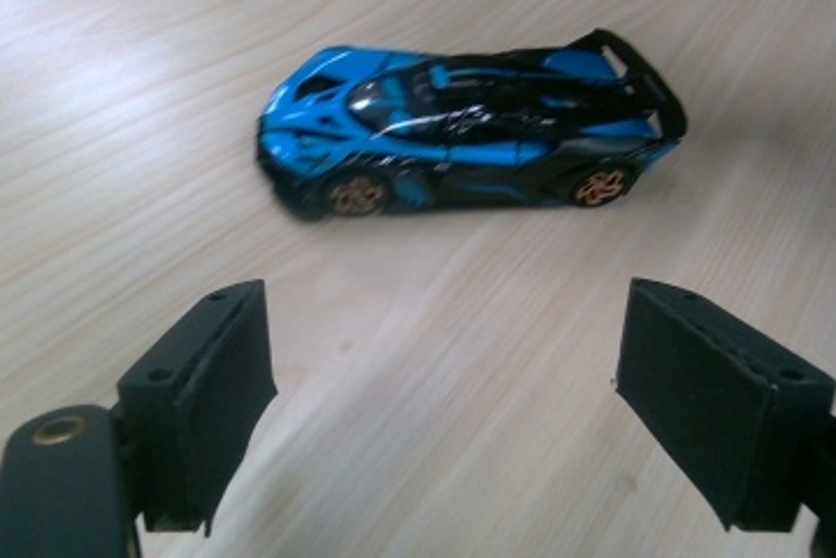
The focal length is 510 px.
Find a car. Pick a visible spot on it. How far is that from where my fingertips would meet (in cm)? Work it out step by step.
Where the fingertips would meet: at (438, 312), depth ≈ 11.4 cm
Car: at (400, 131), depth ≈ 16.7 cm
Forward = object depth − fingertip depth = 16.7 − 11.4 = 5.3 cm
Right of the fingertips ≈ -0.8 cm
Down from the fingertips ≈ -5.7 cm
Distance = √(forward² + right² + down²) = √(5.3² + (-0.8)² + (-5.7)²) = 7.8 cm
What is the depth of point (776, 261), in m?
0.189
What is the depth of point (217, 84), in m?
0.207
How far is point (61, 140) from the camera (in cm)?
18.1
